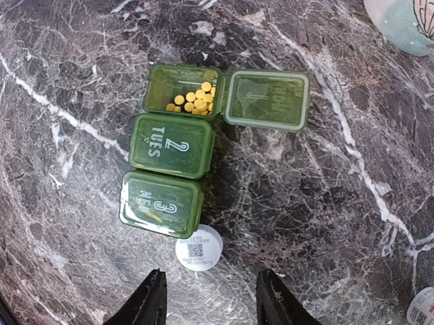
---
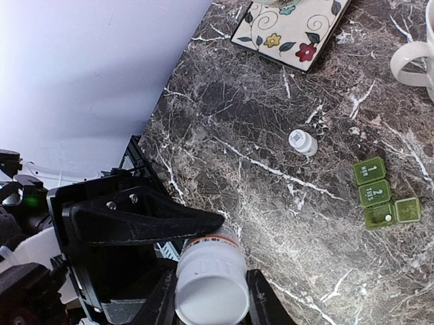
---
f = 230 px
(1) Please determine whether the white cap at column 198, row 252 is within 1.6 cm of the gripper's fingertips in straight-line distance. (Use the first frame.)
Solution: no
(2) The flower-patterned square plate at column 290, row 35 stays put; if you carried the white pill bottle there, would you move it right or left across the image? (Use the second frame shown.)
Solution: right
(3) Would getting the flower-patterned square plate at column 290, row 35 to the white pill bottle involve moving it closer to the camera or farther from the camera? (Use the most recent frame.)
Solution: closer
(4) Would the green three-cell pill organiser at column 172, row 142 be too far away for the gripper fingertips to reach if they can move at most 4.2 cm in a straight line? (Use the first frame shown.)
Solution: yes
